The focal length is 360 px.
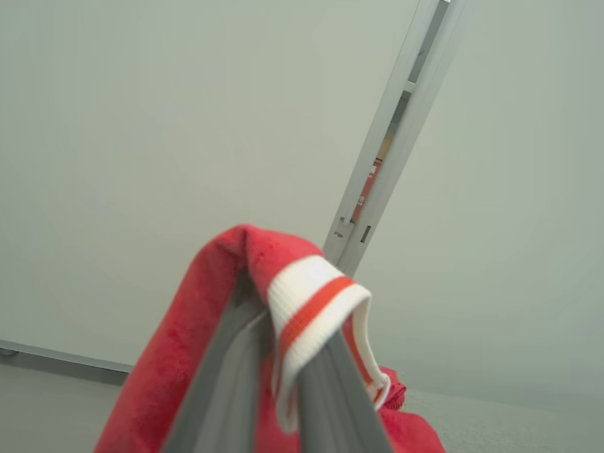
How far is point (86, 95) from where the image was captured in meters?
0.520

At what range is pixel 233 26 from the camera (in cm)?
52.9

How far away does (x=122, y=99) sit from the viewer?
532 millimetres

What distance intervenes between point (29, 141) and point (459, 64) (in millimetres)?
713

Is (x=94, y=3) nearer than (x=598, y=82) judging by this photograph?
Yes

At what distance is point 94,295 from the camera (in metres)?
0.635

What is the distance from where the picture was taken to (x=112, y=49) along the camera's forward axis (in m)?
0.505

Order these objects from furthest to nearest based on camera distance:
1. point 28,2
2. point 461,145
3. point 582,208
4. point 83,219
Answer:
point 582,208, point 461,145, point 83,219, point 28,2

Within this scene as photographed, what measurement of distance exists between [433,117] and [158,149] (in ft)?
1.543

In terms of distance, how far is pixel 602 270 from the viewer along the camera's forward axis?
820 millimetres

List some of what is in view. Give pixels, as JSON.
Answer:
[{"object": "white striped cuff", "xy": [309, 306]}]

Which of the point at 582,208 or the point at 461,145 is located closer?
the point at 461,145

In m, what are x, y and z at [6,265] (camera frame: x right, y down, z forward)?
(-0.528, 0.071, 0.583)

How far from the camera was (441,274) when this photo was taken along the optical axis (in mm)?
755

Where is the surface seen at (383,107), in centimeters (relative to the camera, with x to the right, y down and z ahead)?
(13.8, -20.2, 62.3)

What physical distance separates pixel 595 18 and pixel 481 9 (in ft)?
0.686

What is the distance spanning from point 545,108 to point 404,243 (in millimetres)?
341

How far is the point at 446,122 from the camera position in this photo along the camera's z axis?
647mm
